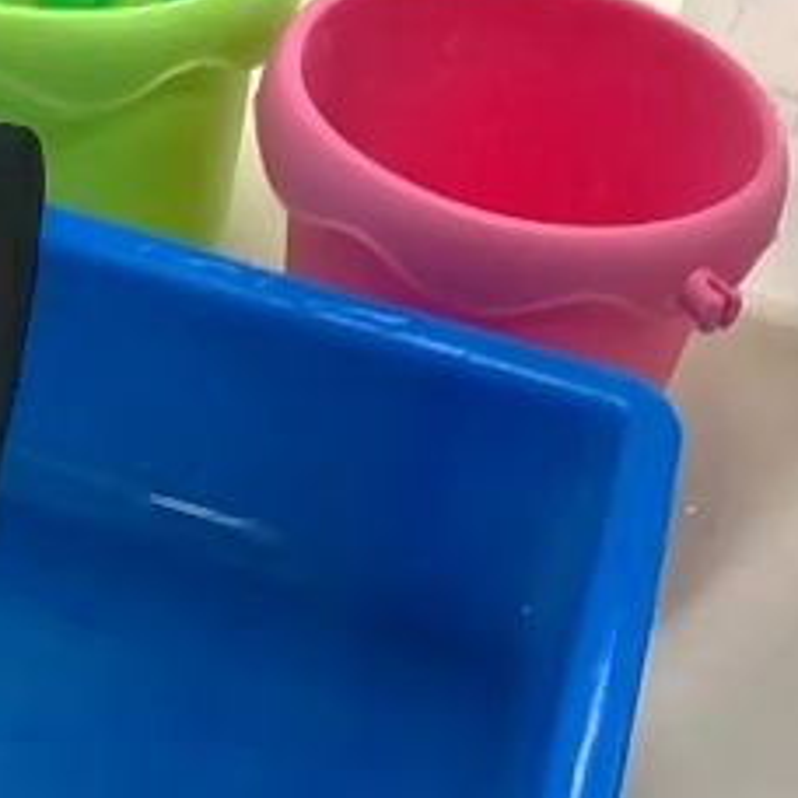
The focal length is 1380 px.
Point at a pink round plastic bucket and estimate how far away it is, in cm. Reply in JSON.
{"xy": [519, 152], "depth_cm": 34.6}
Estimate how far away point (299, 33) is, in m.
0.28
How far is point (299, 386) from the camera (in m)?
0.24
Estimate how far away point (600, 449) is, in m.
0.24
